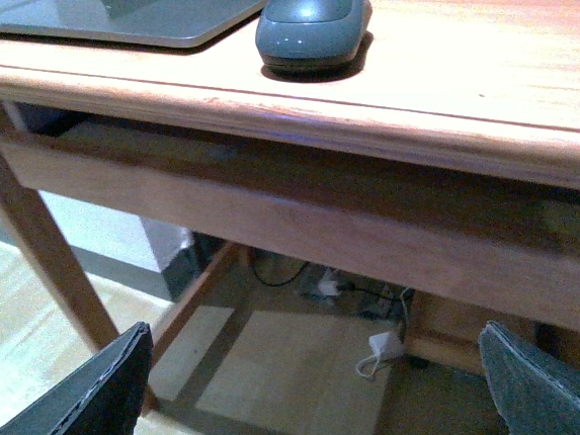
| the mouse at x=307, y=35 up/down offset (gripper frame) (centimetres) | up 6.1 |
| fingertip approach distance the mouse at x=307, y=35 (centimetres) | 16.2 |
